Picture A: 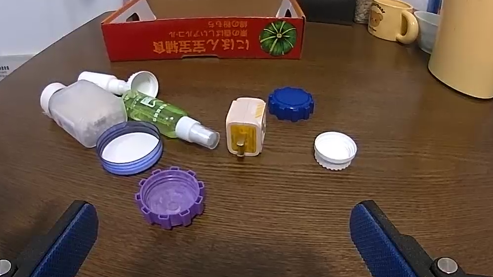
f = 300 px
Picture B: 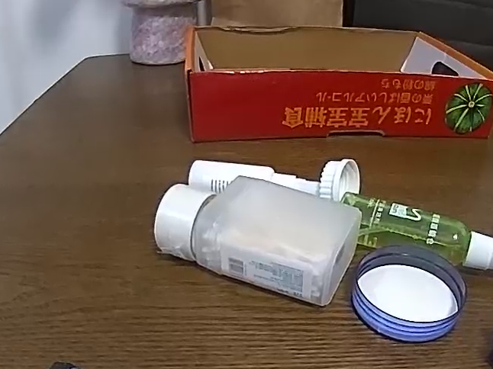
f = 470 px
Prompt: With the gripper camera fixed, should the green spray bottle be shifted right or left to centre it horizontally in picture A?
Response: right

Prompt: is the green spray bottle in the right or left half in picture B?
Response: right

